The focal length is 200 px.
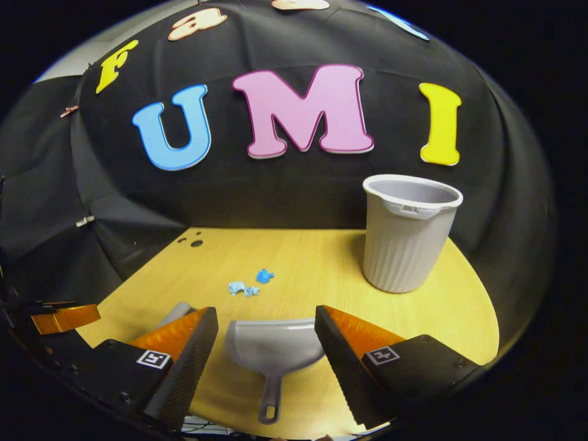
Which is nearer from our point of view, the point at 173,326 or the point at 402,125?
the point at 173,326

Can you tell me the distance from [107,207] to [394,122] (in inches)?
43.54

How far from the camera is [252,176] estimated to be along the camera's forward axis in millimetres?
578

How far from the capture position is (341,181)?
1.869 feet

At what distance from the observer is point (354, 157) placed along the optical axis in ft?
1.70

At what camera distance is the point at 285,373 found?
0.23m

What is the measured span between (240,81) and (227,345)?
700mm

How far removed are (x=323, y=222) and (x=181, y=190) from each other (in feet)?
1.71

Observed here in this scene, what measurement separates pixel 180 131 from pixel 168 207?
1.174 ft

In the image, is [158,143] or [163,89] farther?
[158,143]

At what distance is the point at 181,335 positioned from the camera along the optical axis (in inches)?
3.24

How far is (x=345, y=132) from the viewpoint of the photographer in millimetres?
475

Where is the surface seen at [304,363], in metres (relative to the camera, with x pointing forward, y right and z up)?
(0.245, 0.031, -0.268)

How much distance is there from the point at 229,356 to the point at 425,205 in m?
0.44

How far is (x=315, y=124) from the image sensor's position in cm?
46.9

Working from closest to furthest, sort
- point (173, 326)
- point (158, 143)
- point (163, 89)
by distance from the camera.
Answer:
1. point (173, 326)
2. point (163, 89)
3. point (158, 143)

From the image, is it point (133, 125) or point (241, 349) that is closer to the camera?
point (241, 349)

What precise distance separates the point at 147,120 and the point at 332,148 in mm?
612

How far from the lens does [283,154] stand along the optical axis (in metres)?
0.53

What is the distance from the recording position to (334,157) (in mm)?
524

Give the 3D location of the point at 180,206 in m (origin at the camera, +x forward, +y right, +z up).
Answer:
(0.664, -0.434, 0.064)

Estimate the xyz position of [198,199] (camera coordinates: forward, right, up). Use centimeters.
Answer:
(64.3, -34.0, 8.9)

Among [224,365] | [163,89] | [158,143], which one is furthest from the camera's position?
[158,143]
